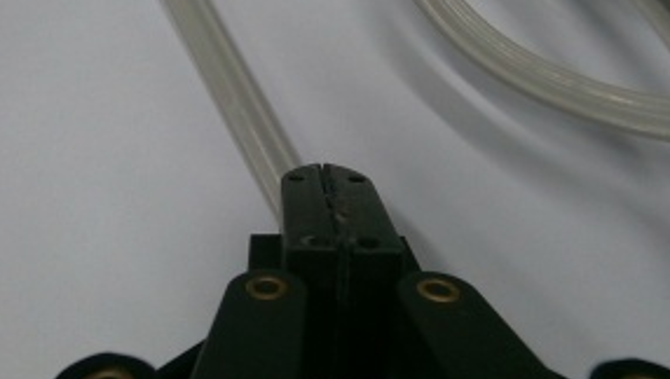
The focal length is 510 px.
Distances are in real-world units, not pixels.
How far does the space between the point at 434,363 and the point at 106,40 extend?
0.121 meters

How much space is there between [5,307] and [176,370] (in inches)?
2.69

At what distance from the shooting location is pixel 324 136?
0.129 meters

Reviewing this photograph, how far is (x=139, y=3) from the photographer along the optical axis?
0.458 ft

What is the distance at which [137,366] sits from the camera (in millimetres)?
59

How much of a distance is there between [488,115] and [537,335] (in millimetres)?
54

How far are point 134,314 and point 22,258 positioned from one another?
0.030 meters

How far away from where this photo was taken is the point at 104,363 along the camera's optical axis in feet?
0.194

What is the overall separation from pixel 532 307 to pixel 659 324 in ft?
0.087

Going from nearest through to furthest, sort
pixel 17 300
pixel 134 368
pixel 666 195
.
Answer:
pixel 134 368 < pixel 17 300 < pixel 666 195

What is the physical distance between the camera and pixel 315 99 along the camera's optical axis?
0.133m

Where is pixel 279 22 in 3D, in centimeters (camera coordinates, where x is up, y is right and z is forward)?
(4.7, -1.6, 14.2)

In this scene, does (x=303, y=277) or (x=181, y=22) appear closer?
(x=303, y=277)

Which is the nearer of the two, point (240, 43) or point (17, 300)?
point (17, 300)

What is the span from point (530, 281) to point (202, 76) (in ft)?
0.310

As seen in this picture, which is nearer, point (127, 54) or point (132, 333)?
point (132, 333)

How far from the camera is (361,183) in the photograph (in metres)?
0.094

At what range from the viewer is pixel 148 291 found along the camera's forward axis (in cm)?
11.0

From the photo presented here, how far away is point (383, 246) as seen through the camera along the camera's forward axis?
0.077 meters

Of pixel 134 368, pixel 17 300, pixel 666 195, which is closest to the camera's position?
pixel 134 368

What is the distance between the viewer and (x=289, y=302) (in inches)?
2.72

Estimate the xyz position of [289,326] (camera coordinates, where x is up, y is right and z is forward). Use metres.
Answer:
(-0.017, -0.006, 0.065)

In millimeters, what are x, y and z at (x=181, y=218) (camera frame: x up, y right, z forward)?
(-7, -36, 117)
